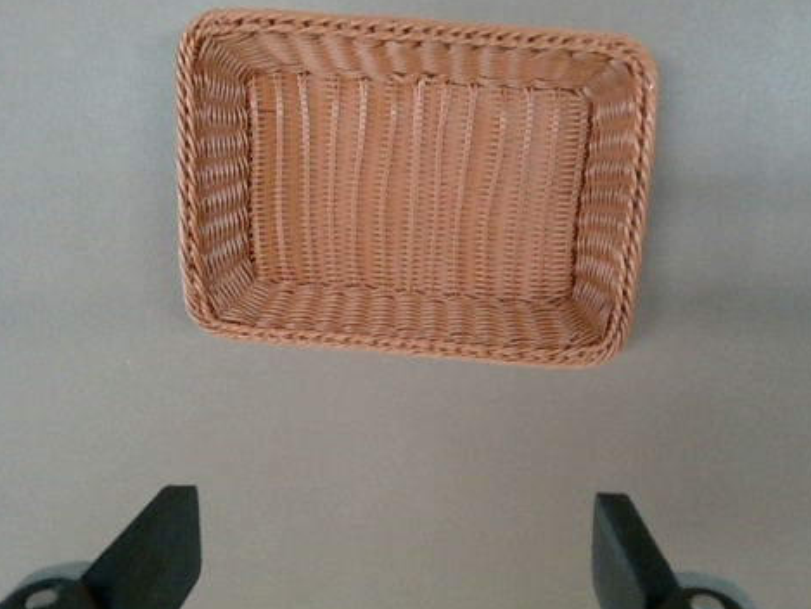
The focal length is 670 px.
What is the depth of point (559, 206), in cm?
54.9
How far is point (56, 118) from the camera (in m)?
0.551
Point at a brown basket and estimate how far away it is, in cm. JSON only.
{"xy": [405, 185], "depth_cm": 55.1}
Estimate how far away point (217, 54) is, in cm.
49.6
